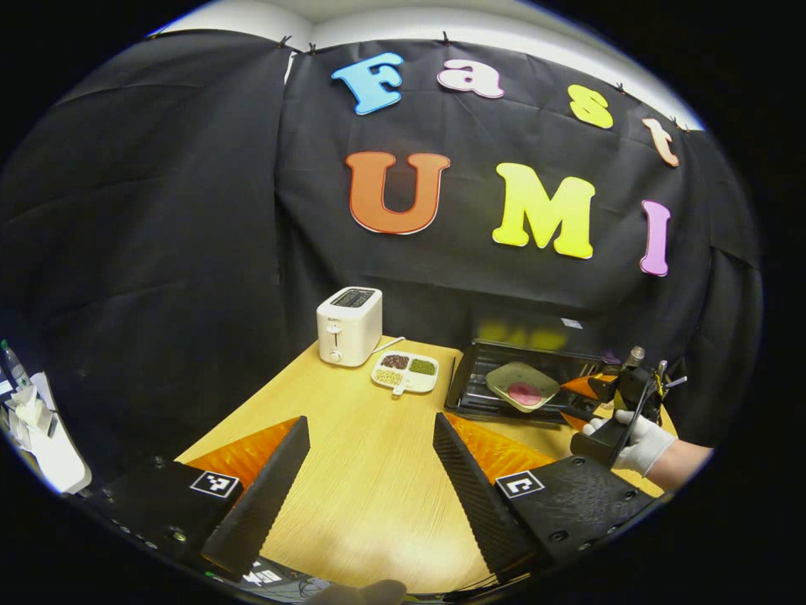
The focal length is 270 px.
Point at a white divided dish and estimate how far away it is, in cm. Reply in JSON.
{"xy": [391, 372], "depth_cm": 58.5}
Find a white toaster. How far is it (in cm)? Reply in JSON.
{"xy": [350, 312], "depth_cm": 57.8}
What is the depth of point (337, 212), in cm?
76.5
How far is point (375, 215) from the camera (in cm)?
76.1
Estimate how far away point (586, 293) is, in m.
0.651
